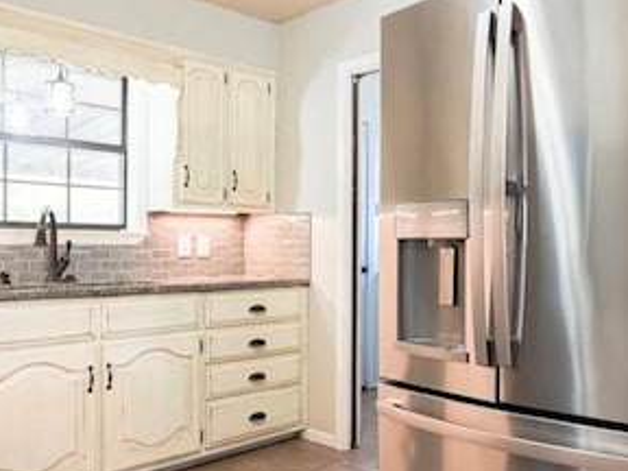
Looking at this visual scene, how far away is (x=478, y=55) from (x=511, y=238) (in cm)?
47

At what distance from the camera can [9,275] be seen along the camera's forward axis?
3.34 meters

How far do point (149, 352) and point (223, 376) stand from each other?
1.45 feet

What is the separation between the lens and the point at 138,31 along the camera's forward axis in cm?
365

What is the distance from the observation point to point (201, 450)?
3.41 m

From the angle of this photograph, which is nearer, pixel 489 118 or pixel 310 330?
pixel 489 118

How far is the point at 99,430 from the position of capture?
3.08 metres

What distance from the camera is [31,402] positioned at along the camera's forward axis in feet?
9.52

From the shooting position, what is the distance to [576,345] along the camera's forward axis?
1.38 meters

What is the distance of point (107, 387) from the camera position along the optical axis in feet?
10.2

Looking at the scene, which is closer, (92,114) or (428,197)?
(428,197)

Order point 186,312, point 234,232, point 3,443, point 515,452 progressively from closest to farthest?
point 515,452, point 3,443, point 186,312, point 234,232

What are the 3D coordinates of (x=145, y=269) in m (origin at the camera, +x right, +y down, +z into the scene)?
(-0.92, 0.20, 3.80)

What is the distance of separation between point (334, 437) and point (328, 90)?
2.03 meters

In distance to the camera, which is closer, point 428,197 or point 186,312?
point 428,197

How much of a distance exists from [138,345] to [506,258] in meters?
2.21

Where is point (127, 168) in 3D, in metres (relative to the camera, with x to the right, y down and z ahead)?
(-1.03, -0.38, 3.86)

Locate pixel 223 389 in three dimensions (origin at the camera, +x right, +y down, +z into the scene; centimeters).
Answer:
(-46, 84, 349)

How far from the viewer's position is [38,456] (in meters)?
2.91

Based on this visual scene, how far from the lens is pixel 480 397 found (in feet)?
5.20

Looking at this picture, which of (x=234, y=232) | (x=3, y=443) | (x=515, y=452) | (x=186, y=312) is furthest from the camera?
(x=234, y=232)

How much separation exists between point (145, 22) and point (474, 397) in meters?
2.93

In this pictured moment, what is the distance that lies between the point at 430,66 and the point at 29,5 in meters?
2.37
